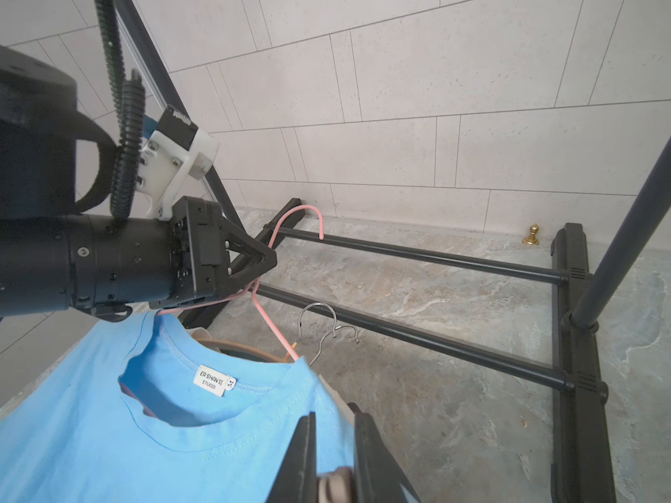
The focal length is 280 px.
Which is farther away in this picture, the spot at (545, 249) or the pale peach clothespin at (333, 483)? Reply in plain English. -> The spot at (545, 249) is further away.
For this image, is the camera closer to the blue shoulder fabric at (119, 436) or not, when compared with the spot at (484, 102)? (Y/N) -> Y
Guess how far the spot at (360, 143) is from the lens. [cm] Reply in plain English. -> Close to 56 cm.
Is the camera closer to the spot at (248, 122) than to the spot at (122, 457)? (Y/N) -> N
